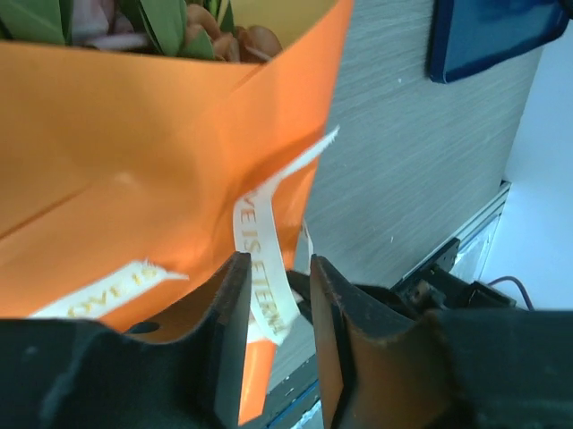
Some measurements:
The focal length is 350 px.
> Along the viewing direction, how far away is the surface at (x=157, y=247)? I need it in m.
Roughly 0.168 m.
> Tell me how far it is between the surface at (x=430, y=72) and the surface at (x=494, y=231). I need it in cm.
Close to 55.7 cm.
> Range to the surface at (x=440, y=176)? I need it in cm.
About 45.5 cm from the camera.
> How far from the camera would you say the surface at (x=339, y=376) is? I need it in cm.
Around 6.5 cm.
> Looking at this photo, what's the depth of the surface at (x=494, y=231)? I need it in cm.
75.6 cm.
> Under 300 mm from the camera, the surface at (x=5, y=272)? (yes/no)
yes
